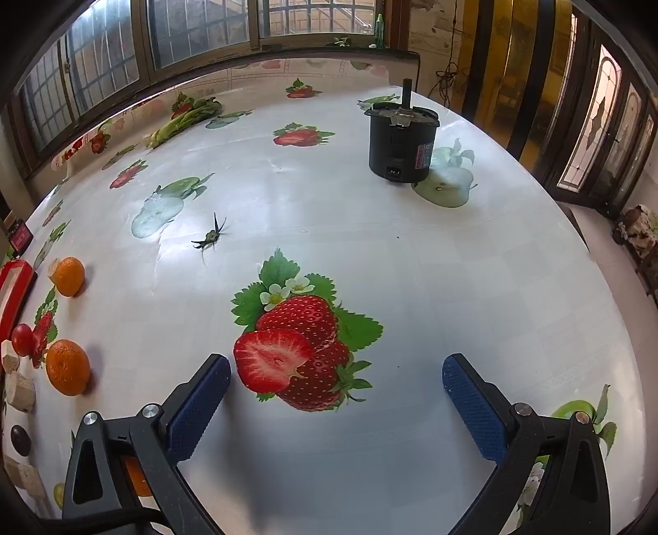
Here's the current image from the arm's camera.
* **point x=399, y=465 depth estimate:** 8.6 cm
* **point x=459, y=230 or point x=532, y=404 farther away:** point x=459, y=230
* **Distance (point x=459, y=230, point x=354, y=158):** 13.2 cm
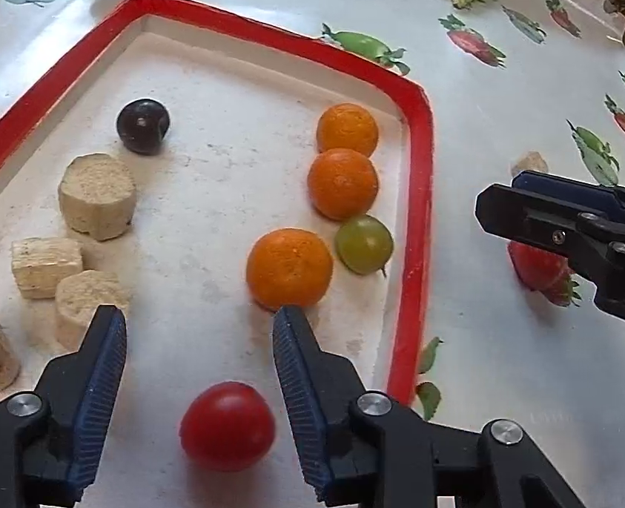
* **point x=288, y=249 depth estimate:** 18.0 cm
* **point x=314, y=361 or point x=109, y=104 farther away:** point x=109, y=104
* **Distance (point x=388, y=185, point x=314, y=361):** 18.0 cm
